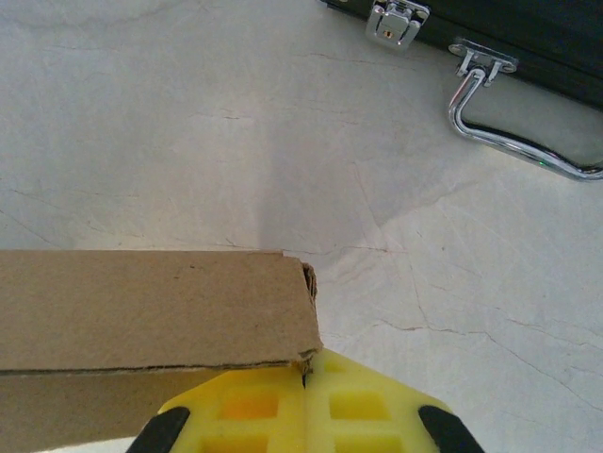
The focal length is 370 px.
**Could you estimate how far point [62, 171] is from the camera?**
241 mm

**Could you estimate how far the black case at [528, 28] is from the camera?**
159 mm

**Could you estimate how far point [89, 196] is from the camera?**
242 mm

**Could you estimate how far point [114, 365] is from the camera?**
71 mm

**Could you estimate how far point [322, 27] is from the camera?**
221 mm

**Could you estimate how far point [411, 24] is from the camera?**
177 mm

